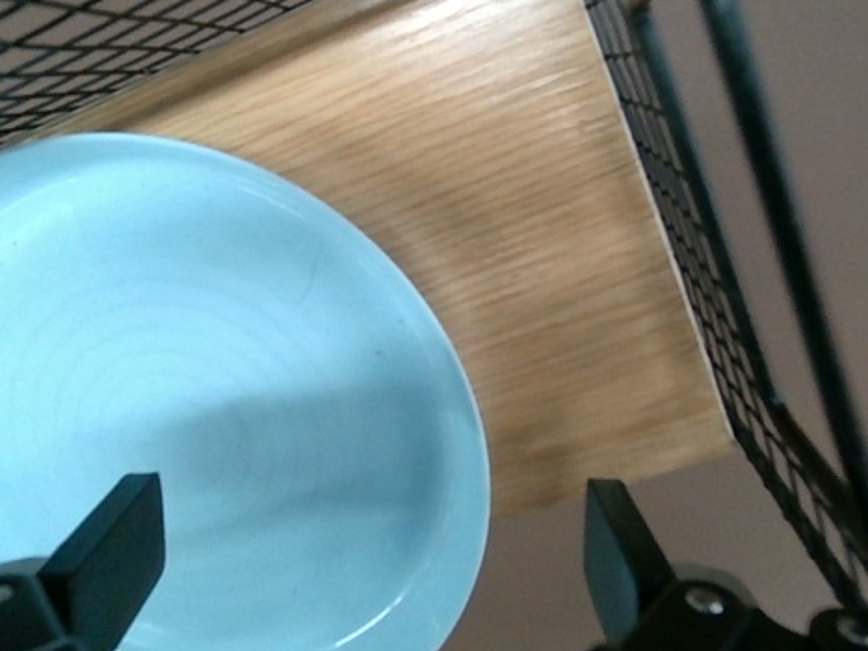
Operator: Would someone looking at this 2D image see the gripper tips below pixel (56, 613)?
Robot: No.
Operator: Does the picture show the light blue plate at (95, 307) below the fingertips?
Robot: No.
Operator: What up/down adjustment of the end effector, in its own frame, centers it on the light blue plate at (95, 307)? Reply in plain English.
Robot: The gripper's vertical error to the light blue plate at (95, 307), expressed in its own frame, is 0.035 metres up.
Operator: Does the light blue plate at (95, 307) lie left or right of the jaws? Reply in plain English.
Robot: To reach the light blue plate at (95, 307), the hand has to go left.
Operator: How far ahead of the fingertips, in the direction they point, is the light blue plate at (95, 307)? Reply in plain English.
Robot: In the gripper's forward direction, the gap from the tips to the light blue plate at (95, 307) measures 0.044 metres.
